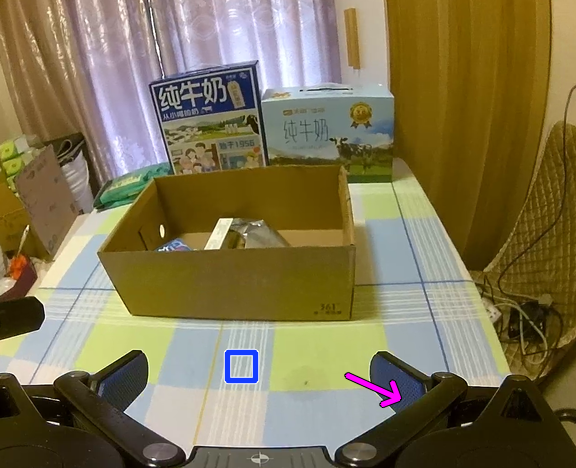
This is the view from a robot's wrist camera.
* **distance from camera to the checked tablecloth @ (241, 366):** 40 cm
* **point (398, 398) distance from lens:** 10 cm
